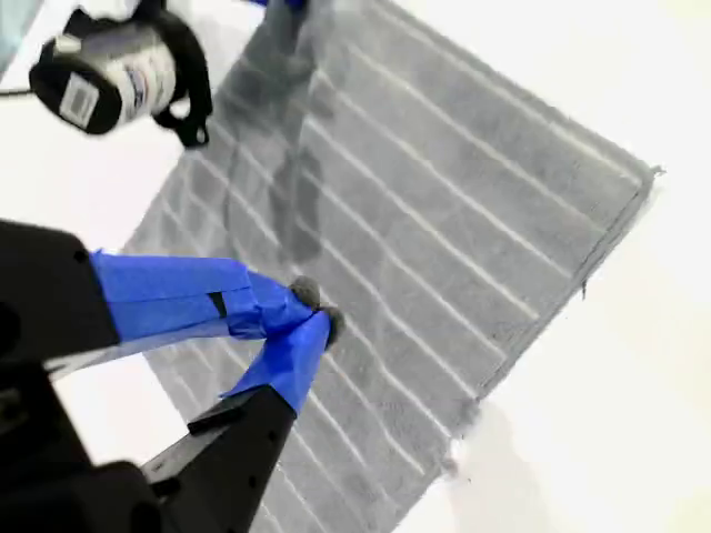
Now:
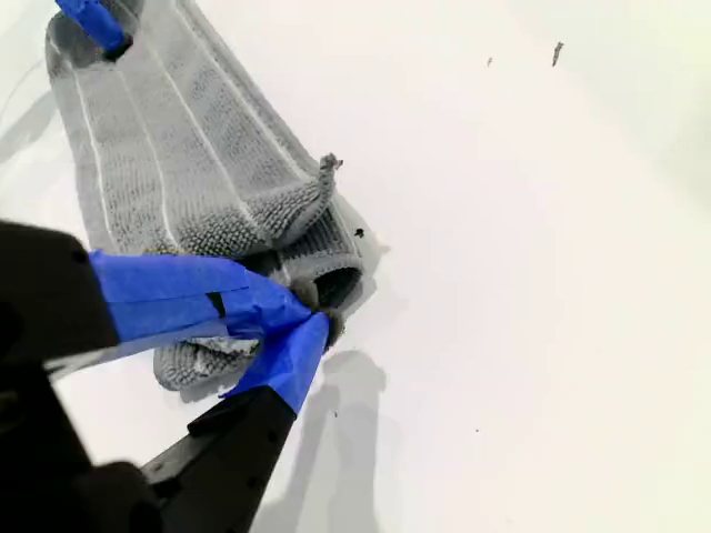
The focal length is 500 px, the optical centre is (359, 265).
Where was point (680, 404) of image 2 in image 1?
out of view
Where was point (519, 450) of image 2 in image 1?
out of view
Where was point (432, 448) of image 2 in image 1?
out of view
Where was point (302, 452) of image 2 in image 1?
out of view
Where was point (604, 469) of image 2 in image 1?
out of view
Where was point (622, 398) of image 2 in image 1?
out of view
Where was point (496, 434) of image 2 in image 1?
out of view
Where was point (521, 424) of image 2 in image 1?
out of view
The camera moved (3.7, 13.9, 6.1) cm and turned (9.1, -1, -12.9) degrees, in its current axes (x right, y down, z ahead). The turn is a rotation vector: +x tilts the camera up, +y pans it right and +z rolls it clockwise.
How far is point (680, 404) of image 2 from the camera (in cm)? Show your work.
Same point in image 1: out of view, so can't triangulate
Depth ≈ 11.2 cm
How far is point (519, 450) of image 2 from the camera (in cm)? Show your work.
Same point in image 1: out of view, so can't triangulate
Depth ≈ 12.5 cm
